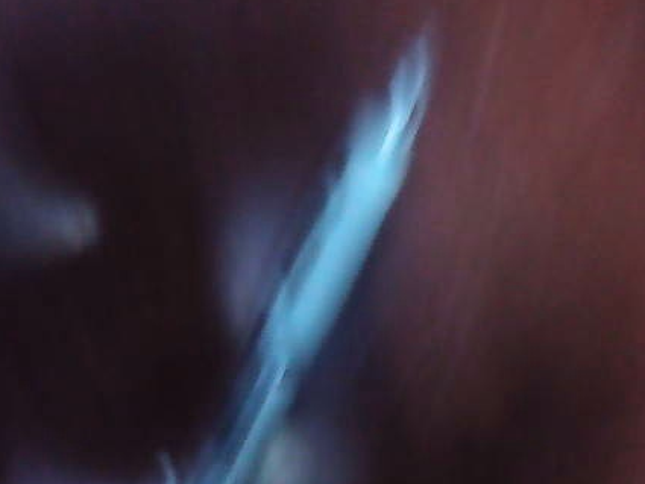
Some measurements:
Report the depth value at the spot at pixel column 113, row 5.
approx. 12.2 centimetres
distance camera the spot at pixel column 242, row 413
approx. 12.8 centimetres
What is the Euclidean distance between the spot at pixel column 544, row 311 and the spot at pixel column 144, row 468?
approx. 8.3 centimetres
